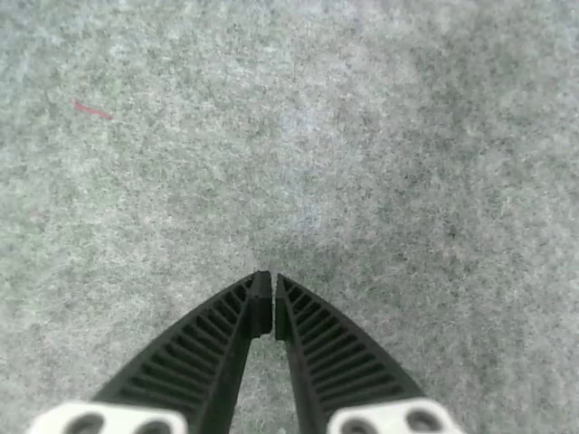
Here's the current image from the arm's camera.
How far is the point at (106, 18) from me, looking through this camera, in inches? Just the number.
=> 6.5
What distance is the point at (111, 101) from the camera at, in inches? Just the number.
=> 6.4
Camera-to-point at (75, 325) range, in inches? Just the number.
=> 6.3
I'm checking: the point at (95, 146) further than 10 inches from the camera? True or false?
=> False.
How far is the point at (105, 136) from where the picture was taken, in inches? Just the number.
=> 6.4
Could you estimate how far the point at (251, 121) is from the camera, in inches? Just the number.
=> 6.6
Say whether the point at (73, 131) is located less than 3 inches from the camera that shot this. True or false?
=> False.
